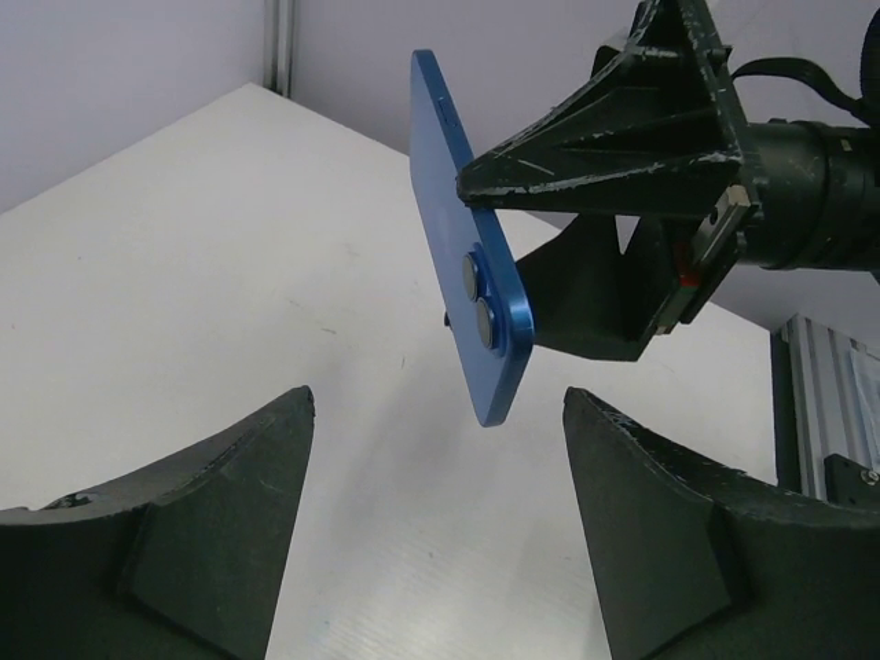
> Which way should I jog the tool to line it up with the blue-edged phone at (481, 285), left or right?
Right
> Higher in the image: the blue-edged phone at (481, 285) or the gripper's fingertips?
The blue-edged phone at (481, 285)
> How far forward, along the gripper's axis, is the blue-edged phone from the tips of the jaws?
Roughly 3.6 centimetres
